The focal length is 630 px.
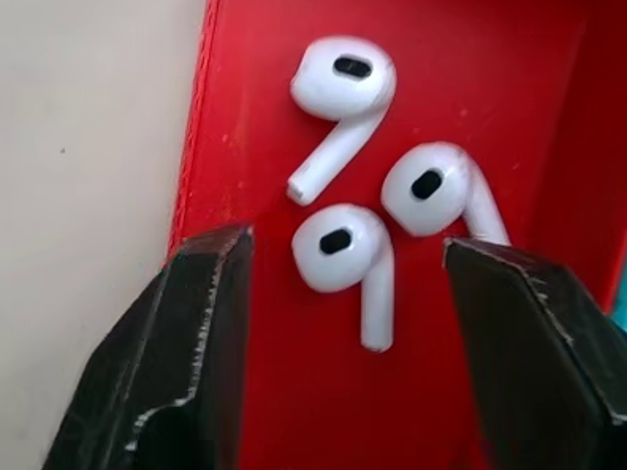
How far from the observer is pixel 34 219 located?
13.2 centimetres

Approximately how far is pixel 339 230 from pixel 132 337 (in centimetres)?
6.5

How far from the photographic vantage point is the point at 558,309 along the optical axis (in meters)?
0.073

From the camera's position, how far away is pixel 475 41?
5.03 inches

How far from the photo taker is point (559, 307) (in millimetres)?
73

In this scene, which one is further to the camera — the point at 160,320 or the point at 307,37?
the point at 307,37

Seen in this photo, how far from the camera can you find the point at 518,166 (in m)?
0.136

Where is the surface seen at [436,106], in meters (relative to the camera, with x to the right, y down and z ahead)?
(0.026, -0.027, 0.130)

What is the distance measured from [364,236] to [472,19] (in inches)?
1.96

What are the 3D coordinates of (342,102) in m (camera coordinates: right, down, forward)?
(0.006, -0.026, 0.122)

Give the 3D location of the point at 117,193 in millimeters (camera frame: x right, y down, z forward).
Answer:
(-41, -9, 131)

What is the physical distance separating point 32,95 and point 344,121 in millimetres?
65

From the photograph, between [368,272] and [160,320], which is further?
[368,272]

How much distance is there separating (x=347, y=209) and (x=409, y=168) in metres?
0.017

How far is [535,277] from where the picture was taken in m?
0.078

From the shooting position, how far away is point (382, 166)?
0.133m

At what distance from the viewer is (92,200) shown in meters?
0.131

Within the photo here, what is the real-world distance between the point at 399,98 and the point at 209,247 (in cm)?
6.2

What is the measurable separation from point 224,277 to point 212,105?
0.062 meters

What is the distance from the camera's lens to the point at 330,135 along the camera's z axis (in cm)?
12.8
